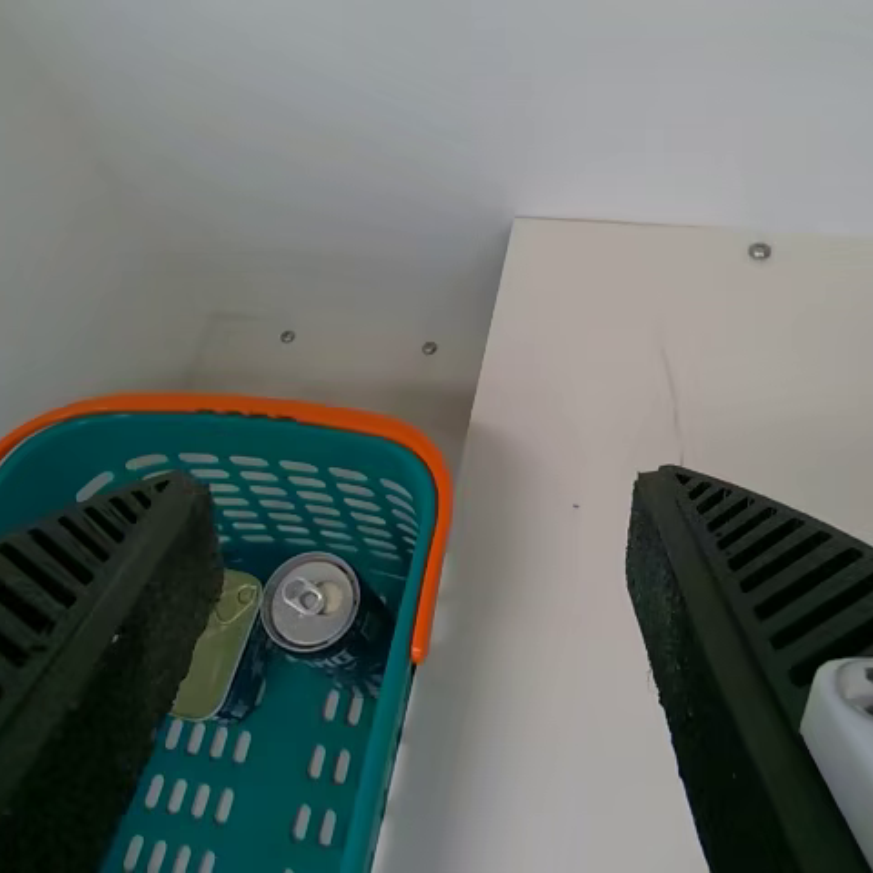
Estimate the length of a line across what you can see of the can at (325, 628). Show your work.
True span: about 5.5 cm
Opposite edges: (309, 665), (353, 569)
Span in pixels = sqrt((353 - 309)^2 + (665 - 569)^2) = 106 px
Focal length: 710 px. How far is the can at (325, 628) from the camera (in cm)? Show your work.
Distance = focal length * true span / span in pixels = 710 * 5.5 / 106 = 36.8 cm
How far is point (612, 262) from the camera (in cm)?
48.3
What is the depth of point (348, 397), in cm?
64.1
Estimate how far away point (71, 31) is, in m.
0.440
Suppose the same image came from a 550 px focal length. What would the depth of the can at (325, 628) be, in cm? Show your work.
Distance = focal length * true span / span in pixels = 550 * 5.5 / 106 = 28.5 cm
